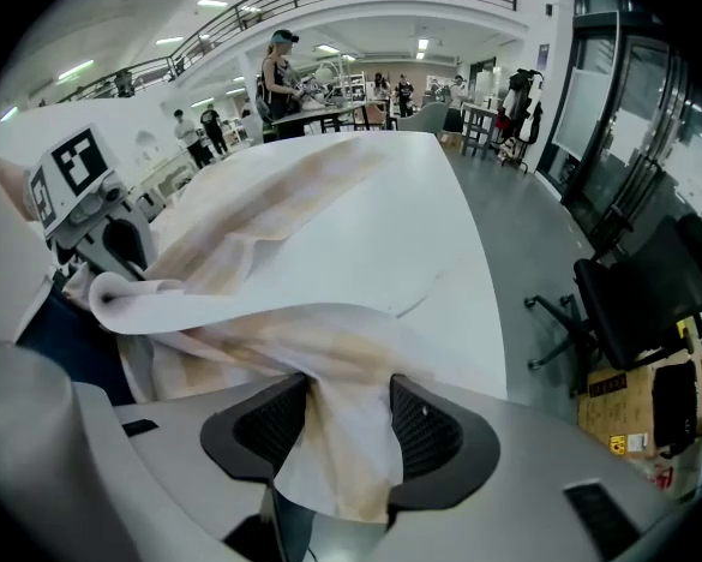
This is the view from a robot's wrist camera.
Query: Next, the distance between the spot at pixel (493, 179) and the spot at pixel (388, 156). Report lengths in centimetres. Format: JSON
Result: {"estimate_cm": 247.4}
Query: How far away does the spot at pixel (311, 136) sit from the point where this was shot in centimetres? Format: JSON
Result: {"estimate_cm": 49.0}
Query: Please determine how far apart the spot at pixel (411, 126) and the spot at pixel (451, 205) are. Report lengths in centimetres. Format: JSON
Result: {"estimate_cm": 156.4}
Query: From the camera's viewpoint, is the spot at pixel (493, 179) closer in than the spot at pixel (487, 209)? Format: JSON
Result: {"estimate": false}
Query: What's the depth to the spot at pixel (451, 205) in centimetres? Format: JSON
Result: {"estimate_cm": 18.8}
Query: Is the spot at pixel (411, 126) more than 200 cm from where the picture was taken? Format: JSON
Result: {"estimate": false}
